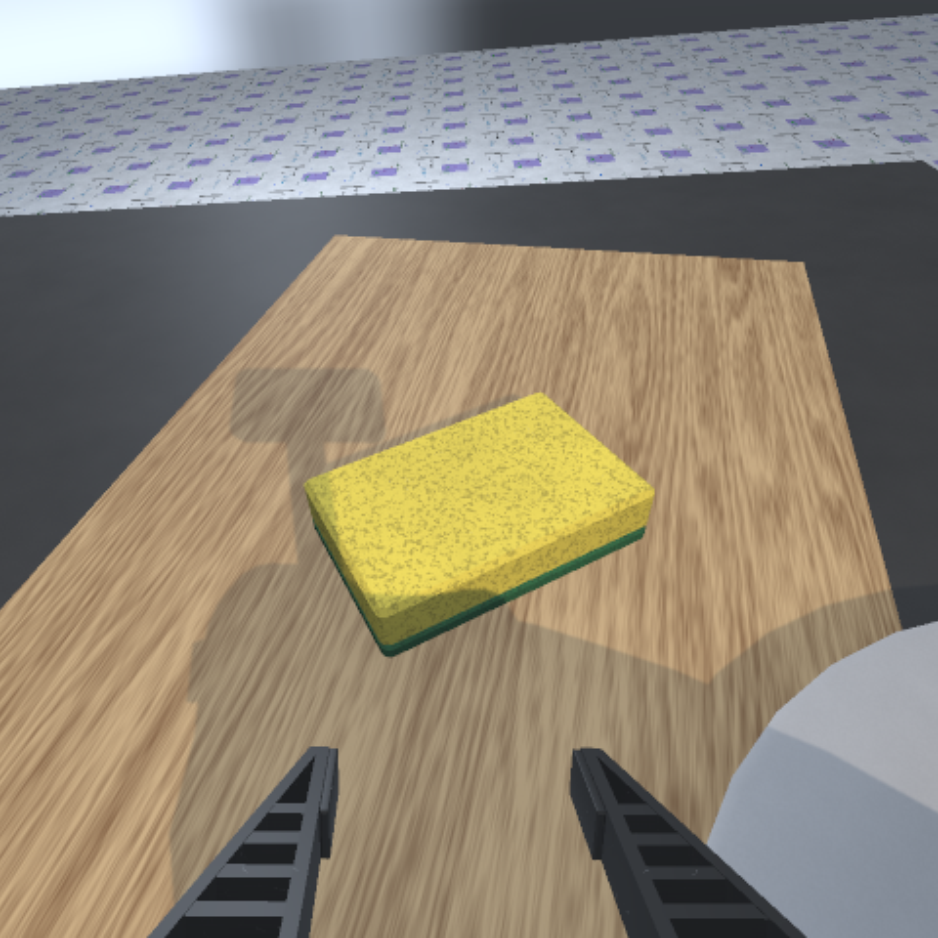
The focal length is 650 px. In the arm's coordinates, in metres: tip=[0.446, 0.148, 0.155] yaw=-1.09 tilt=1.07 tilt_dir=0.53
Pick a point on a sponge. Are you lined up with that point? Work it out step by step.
Sponge: at (473, 518)
Going straight down, the gripper lands at: (459, 868)
Error right in the picture ≈ 0.011 m
Error up in the picture ≈ 0.096 m
Picture right, in the arm's axes = (cos(yaw), sin(yaw)) = (cos(-1.09), sin(-1.09)) = (0.462, -0.887)
Picture up, in the arm's axes = (-sin(yaw), cos(yaw)) = (0.887, 0.462)
Move = error right × picture right + error up × picture up = 0.011 × (0.462, -0.887) + 0.096 × (0.887, 0.462) = (0.090, 0.035) m
New position = tip + move = (0.446, 0.148) + (0.090, 0.035) = (0.536, 0.183) m
Length of the move = √(0.090² + 0.035²) = 0.097 m
Lined up (within 0.02 m)? 0.097 ≥ 0.02, so no
